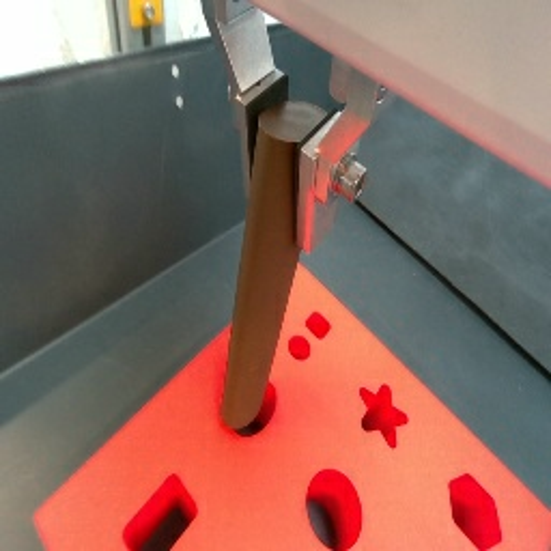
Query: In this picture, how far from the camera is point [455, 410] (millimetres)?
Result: 314 millimetres
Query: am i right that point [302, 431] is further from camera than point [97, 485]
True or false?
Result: True
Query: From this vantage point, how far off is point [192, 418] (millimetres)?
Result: 217 millimetres
